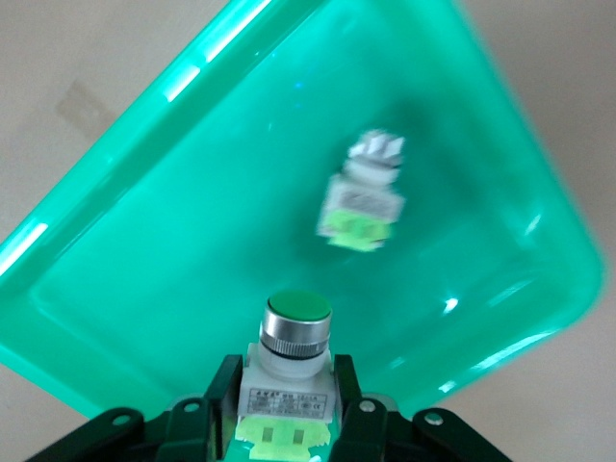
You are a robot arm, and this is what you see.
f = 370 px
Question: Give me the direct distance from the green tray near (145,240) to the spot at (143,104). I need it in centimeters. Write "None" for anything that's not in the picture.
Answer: 8.9 cm

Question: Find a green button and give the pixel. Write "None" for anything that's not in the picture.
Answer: (294,362)

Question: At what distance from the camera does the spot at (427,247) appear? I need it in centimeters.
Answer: 24.6 cm

